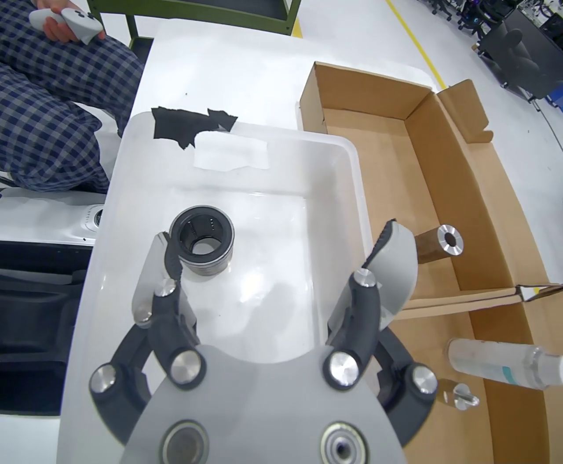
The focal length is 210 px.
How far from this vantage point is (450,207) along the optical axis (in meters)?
0.292

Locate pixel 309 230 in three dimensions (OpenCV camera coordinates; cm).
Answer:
(4.8, 0.8, 26.4)

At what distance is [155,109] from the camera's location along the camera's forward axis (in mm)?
163

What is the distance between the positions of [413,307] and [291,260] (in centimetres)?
13.0

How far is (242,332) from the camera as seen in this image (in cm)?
21.5

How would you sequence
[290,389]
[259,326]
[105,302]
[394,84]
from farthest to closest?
1. [394,84]
2. [259,326]
3. [105,302]
4. [290,389]

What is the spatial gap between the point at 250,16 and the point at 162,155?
2.556 feet

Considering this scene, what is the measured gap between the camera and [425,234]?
252 millimetres

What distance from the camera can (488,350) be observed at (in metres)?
0.196

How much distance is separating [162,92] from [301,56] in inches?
10.59

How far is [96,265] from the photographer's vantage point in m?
0.127

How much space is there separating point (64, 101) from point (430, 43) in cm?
326.9

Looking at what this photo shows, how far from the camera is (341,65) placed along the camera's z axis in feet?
1.329

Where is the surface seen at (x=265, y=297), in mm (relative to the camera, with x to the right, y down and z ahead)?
(-6, 80, 230)

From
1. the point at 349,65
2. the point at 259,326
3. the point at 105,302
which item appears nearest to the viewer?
the point at 105,302

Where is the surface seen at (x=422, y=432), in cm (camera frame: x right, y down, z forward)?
(16.8, 22.8, 20.4)

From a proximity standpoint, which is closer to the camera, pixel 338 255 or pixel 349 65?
pixel 338 255

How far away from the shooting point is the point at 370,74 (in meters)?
0.297

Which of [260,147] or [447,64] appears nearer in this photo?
[260,147]

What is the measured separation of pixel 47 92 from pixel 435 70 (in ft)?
9.167

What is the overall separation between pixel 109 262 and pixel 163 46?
0.387 m

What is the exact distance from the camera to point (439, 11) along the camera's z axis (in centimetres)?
265.0

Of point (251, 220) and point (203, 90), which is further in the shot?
point (203, 90)
